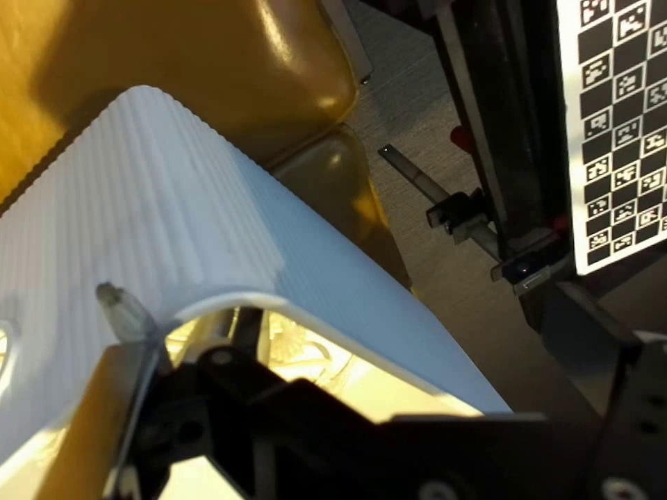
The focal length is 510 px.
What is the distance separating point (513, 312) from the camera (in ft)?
6.543

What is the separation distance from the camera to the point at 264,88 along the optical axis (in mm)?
289

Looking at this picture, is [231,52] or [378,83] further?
[378,83]

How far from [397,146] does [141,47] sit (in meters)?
1.067

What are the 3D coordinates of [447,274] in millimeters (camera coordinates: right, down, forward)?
(377, 82, 1710)

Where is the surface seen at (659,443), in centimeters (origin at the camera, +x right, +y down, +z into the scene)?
(5.1, 3.0, 8.2)

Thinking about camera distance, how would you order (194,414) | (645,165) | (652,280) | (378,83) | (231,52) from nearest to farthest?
(194,414) < (231,52) < (645,165) < (378,83) < (652,280)

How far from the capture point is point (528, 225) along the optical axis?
449 millimetres

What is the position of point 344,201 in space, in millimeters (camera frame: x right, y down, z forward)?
(8, -35, 368)

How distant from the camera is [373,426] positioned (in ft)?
0.285

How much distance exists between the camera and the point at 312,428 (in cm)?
8.5

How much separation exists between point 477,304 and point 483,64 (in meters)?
1.638

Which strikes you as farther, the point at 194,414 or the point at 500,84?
the point at 500,84

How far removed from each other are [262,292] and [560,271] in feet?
1.199

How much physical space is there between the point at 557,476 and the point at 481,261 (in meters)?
1.711

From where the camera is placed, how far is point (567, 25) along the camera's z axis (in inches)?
10.62

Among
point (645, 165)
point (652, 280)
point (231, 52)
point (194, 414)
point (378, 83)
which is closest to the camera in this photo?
point (194, 414)

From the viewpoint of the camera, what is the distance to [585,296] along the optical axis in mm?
149

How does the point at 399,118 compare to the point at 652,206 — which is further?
the point at 399,118

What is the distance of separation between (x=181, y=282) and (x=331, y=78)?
0.200m

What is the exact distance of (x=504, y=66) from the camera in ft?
1.128

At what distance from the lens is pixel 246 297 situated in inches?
5.33
